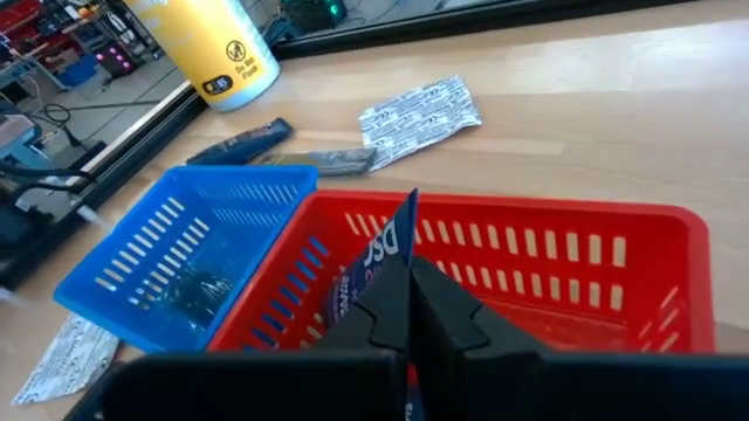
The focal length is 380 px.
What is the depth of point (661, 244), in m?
0.11
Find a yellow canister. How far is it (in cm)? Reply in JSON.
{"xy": [204, 30], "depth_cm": 41.7}
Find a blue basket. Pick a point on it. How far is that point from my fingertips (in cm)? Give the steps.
Where the fingertips would meet: at (409, 272), depth: about 10.9 cm
Blue basket: at (204, 223), depth: about 30.0 cm
Ahead = object depth - fingertip depth = 30.0 - 10.9 = 19.1 cm
Right of the fingertips: about -14.4 cm
Down from the fingertips: about -0.6 cm
Distance = sqrt(ahead^2 + right^2 + down^2) = sqrt(19.1^2 + (-14.4)^2 + (-0.6)^2) = 23.9 cm
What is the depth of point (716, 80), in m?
0.21
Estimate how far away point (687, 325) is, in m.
0.09
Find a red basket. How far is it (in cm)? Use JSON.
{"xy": [589, 269], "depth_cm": 13.6}
